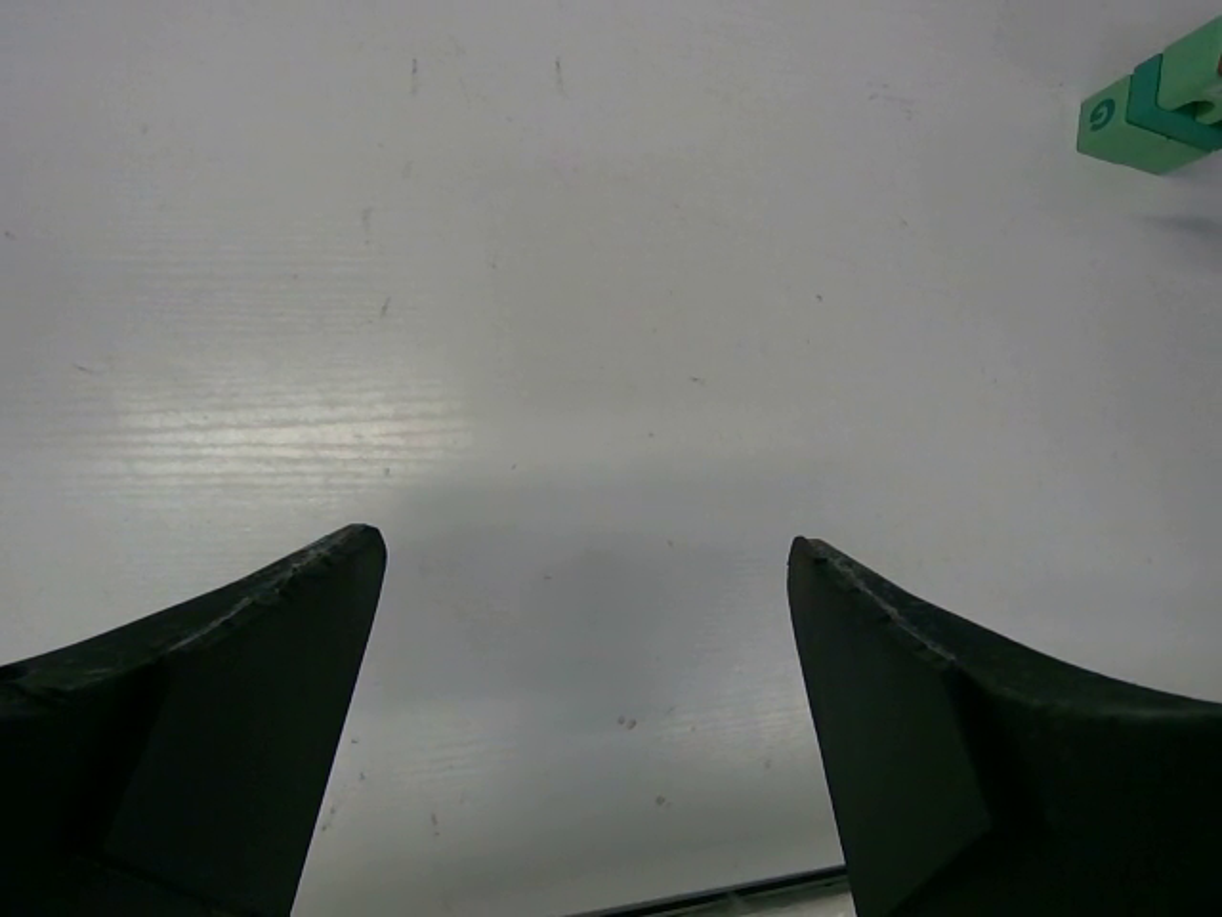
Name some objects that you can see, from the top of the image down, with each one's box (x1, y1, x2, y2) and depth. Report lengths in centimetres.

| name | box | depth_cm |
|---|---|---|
| green plastic block | [1125, 55, 1222, 151] | 37.4 |
| green plastic block | [1077, 76, 1207, 174] | 39.3 |

